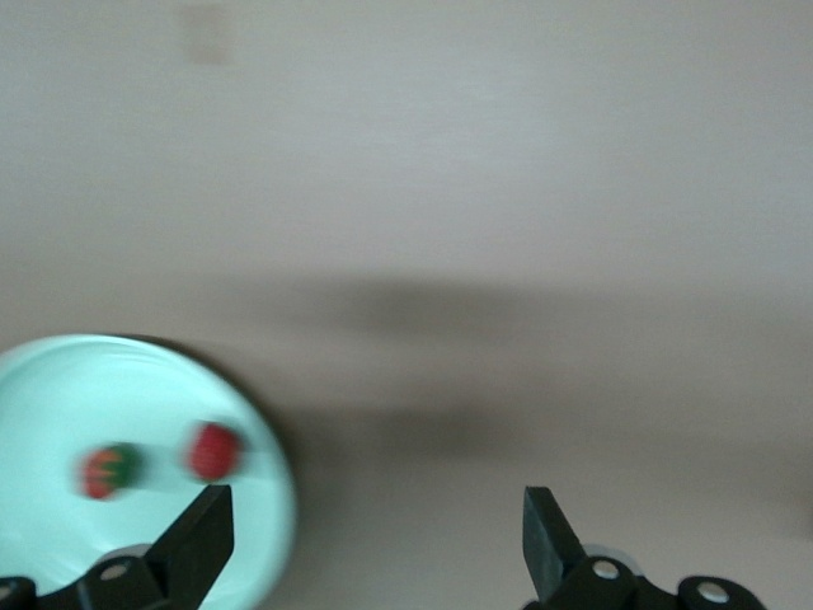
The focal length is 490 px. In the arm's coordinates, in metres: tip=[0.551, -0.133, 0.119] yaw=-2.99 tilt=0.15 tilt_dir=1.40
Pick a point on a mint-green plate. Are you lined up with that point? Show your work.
Mint-green plate: pixel (78, 393)
Going straight down, the gripper lands at: (403, 365)
Error right in the image: about -0.199 m
Error up in the image: about -0.016 m
Image right, in the arm's axes = (cos(yaw), sin(yaw)) = (cos(-2.99), sin(-2.99)) = (-0.989, -0.151)
Image up, in the arm's axes = (-sin(yaw), cos(yaw)) = (0.151, -0.989)
Move = error right * image right + error up * image up = -0.199 * (-0.989, -0.151) + (-0.016) * (0.151, -0.989) = (0.194, 0.046) m
Target = tip + move = (0.551, -0.133) + (0.194, 0.046) = (0.745, -0.087) m
Distance to move = sqrt(0.194^2 + 0.046^2) = 0.199 m
Lined up (within 0.02 m)? 0.199 >= 0.02, so no
